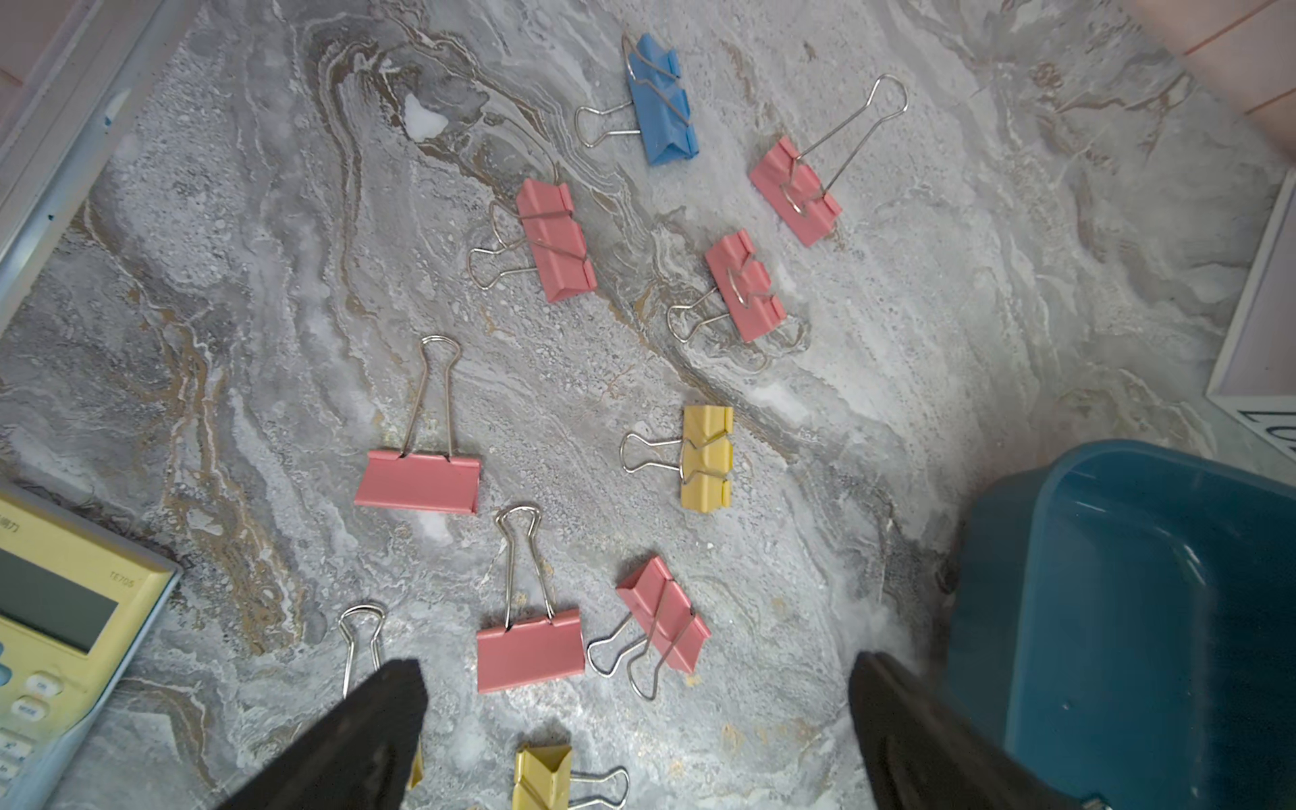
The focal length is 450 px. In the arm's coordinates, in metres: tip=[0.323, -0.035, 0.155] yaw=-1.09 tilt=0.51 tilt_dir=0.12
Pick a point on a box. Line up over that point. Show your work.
Box: pixel (1122, 597)
Going straight down, the gripper lands at: (582, 520)
Error right in the image ≈ 0.333 m
Error up in the image ≈ -0.056 m
Image right, in the arm's axes = (cos(yaw), sin(yaw)) = (cos(-1.09), sin(-1.09)) = (0.462, -0.887)
Image up, in the arm's axes = (-sin(yaw), cos(yaw)) = (0.887, 0.462)
Move = error right × image right + error up × image up = 0.333 × (0.462, -0.887) + (-0.056) × (0.887, 0.462) = (0.104, -0.321) m
Target = tip + move = (0.323, -0.035) + (0.104, -0.321) = (0.427, -0.356) m
Distance to move = √(0.104² + (-0.321)²) = 0.337 m
Lined up before the move (within 0.02 m)? 0.337 ≥ 0.02, so no
